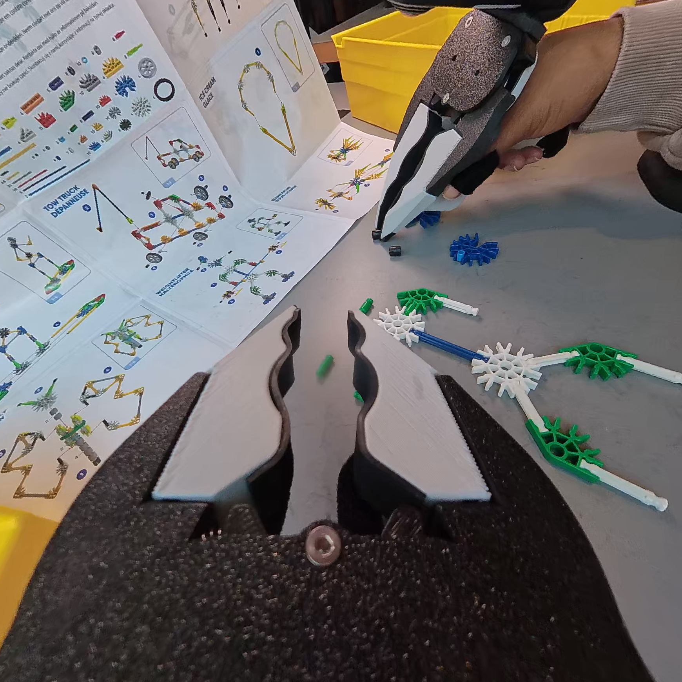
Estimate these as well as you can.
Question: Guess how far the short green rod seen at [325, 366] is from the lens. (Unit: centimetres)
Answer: around 22.4 centimetres

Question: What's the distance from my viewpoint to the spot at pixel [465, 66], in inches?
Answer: around 8.7 inches

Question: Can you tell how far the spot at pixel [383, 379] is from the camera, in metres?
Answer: around 0.095 metres

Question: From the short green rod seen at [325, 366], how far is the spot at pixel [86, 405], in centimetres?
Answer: around 19.3 centimetres

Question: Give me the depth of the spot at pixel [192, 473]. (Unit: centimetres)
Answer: around 6.6 centimetres

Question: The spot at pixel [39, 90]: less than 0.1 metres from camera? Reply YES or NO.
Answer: NO

